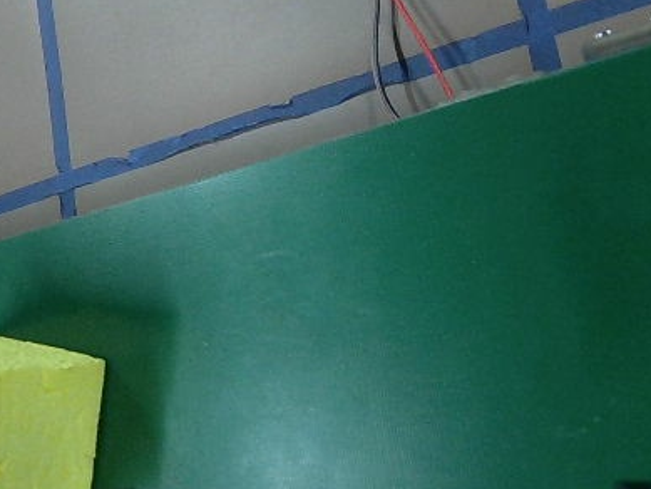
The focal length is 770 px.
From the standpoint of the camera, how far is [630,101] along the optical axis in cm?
20.9

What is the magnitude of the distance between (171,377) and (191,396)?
0.035 ft

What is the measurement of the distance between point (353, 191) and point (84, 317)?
0.394 feet

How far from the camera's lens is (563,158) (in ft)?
0.714

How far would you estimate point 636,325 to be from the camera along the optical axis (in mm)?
210

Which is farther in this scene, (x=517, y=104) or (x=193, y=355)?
(x=193, y=355)

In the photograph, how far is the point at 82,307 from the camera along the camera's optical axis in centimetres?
29.5

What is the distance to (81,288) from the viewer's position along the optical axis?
29.5 centimetres

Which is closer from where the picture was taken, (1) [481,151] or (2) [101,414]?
(1) [481,151]

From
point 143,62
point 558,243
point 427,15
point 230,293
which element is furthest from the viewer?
point 143,62

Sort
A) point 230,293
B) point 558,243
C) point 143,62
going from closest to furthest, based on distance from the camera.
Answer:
point 558,243 → point 230,293 → point 143,62

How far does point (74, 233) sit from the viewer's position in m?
0.295

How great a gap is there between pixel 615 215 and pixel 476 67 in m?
0.107

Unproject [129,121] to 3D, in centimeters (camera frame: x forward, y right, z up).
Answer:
(37.1, -9.5, 5.9)

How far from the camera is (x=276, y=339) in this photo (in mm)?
258

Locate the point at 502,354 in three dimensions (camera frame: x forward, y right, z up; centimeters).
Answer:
(22.6, 5.1, -3.2)

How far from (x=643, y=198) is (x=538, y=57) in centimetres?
9.8

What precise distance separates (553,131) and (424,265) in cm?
5.5

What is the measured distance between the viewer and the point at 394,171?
0.240 meters

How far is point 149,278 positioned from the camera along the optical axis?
0.281m

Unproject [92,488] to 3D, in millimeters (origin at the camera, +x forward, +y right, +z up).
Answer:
(287, -86, -90)

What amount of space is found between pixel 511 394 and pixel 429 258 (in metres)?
0.046

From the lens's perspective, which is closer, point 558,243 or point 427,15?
point 558,243
